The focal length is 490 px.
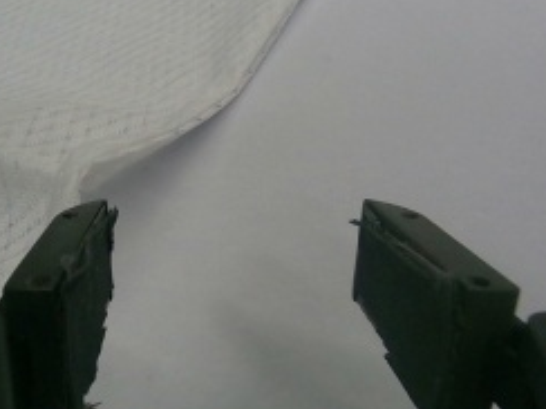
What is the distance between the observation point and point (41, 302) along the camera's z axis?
6.5 cm

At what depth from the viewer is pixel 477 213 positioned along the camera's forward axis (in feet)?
0.564

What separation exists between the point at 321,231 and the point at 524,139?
0.087 m

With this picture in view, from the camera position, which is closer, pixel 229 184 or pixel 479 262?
pixel 479 262

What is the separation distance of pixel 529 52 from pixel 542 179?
67 millimetres

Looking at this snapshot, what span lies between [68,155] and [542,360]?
140 millimetres

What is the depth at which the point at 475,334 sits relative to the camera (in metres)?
0.075

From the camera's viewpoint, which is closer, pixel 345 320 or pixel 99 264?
pixel 99 264

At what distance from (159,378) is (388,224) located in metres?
0.076

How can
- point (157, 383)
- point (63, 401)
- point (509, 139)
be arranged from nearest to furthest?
point (63, 401), point (157, 383), point (509, 139)

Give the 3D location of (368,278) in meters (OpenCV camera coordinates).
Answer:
(0.018, 0.014, 0.098)

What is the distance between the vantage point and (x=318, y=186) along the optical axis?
17.0cm

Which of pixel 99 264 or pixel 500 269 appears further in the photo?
pixel 500 269

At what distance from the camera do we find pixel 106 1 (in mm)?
216

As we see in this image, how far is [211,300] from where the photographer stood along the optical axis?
0.143m

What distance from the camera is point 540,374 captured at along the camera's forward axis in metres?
0.067

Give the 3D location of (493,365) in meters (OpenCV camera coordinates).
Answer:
(0.031, 0.023, 0.076)

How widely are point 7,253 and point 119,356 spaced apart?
0.047 m

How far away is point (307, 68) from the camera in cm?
20.2

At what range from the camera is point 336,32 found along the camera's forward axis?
0.216 metres

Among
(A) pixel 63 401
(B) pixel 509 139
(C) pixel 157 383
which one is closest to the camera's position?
(A) pixel 63 401

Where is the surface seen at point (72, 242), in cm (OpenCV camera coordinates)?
(-3.4, 0.6, 7.8)

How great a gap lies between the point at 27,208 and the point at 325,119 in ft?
0.363
